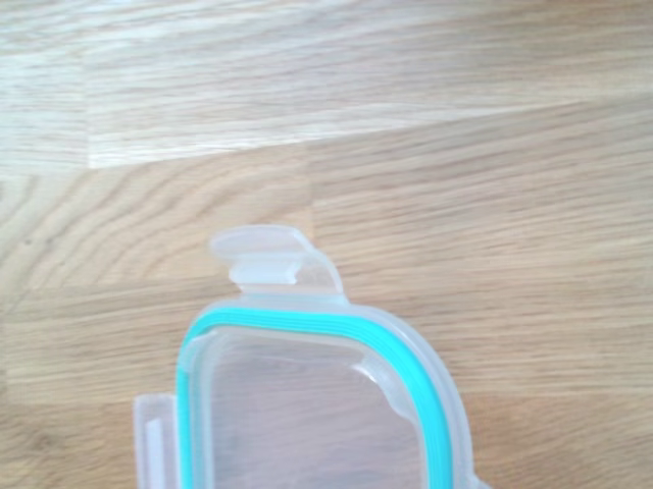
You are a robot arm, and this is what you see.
- camera depth of the spot at 467,456: 222 mm
- the spot at 68,272 compared to the spot at 622,292, nearer: the spot at 622,292
- depth of the spot at 633,193: 209 mm
- the spot at 318,412 camera range: 236 mm
- measured depth of the spot at 248,131: 248 mm
- the spot at 259,328 camera distance: 245 mm
- point-to-point distance the spot at 467,456–the spot at 68,272: 183 mm
